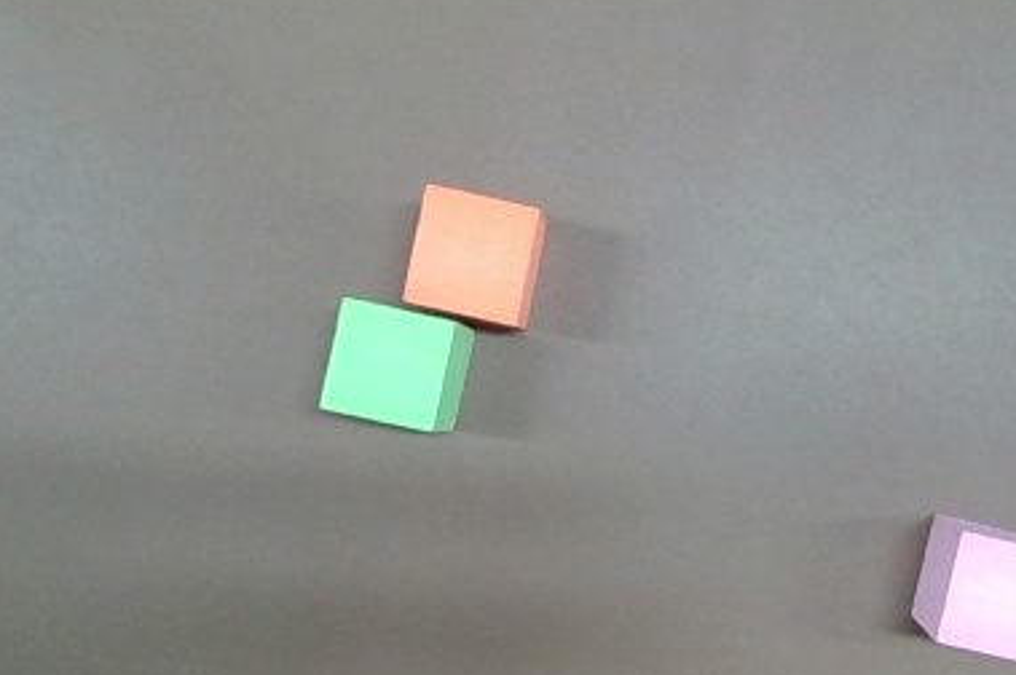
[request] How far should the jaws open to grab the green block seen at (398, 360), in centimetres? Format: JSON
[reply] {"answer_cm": 7.1}
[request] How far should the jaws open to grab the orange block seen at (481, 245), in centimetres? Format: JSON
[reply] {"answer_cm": 6.5}
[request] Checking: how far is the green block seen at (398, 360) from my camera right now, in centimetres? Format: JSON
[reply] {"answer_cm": 54.2}
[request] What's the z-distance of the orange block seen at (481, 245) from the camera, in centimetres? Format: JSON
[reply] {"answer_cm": 53.6}
